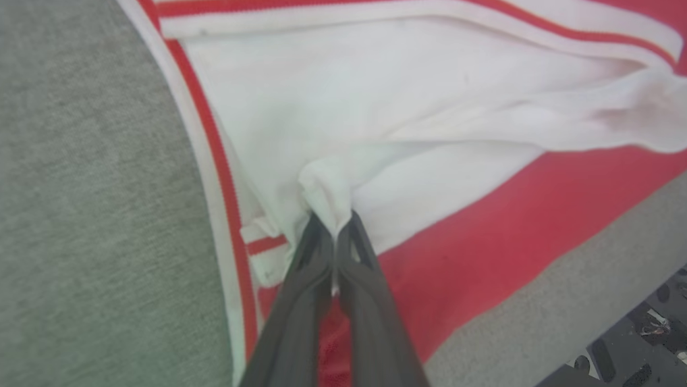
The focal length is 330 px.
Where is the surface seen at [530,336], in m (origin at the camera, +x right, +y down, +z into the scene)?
(0.077, 0.059, 0.132)

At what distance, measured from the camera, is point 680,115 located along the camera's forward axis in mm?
139

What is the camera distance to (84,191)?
89 mm

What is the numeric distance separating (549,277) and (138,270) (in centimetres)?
14.8

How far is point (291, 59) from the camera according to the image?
0.102 meters

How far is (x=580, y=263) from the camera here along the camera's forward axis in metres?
0.136

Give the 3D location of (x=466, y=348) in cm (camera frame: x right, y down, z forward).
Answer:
(4.7, 5.9, 12.3)

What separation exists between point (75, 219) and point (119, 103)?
0.034 metres

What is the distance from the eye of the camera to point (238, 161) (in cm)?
9.9

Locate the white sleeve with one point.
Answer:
(430, 92)

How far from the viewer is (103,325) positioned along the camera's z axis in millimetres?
91

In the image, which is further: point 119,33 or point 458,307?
point 458,307

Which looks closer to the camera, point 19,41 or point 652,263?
point 19,41

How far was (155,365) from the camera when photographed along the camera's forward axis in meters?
0.095

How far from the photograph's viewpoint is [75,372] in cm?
9.0

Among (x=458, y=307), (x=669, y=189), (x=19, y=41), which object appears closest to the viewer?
(x=19, y=41)

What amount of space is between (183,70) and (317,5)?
45 millimetres

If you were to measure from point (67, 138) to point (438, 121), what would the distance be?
0.111 m
